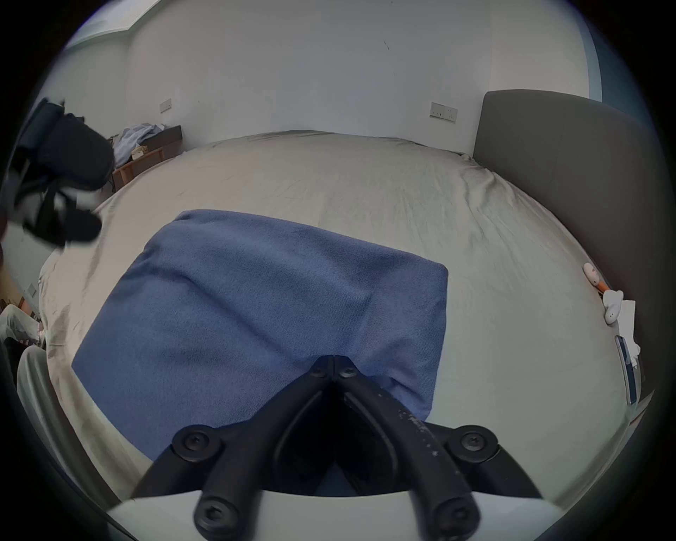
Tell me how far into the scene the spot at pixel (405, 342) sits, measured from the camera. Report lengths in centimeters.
Its depth is about 10.0 cm.
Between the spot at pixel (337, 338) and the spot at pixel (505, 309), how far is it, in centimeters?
~17.5 cm
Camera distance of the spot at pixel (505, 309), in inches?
I'd estimate 6.0 in.
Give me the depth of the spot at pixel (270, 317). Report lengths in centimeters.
The spot at pixel (270, 317) sits about 10.5 cm away.
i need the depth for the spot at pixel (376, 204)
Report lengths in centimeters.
It's 28.5 cm away.
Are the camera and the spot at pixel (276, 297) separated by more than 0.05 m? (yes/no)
yes
